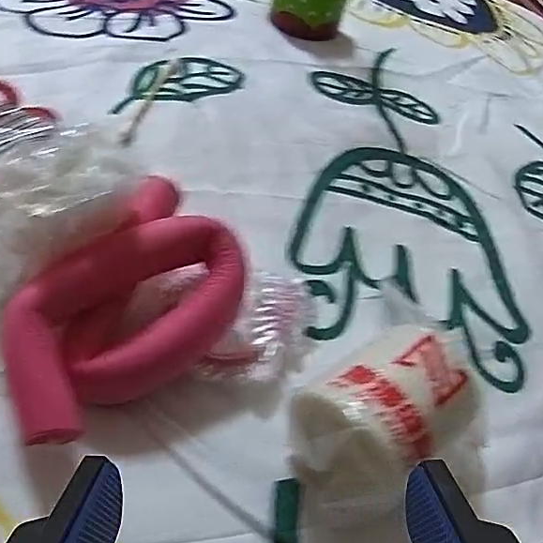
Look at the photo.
Q: Suppose a robot drags the pink foam tube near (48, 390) a little to the left. Relative to the image, is that away from the centre or toward the centre?
(A) toward the centre
(B) away from the centre
A: B
Q: Sliding the pink foam tube straight sideways out of the frame, which way is the longer trip, left or right?
(A) left
(B) right
A: B
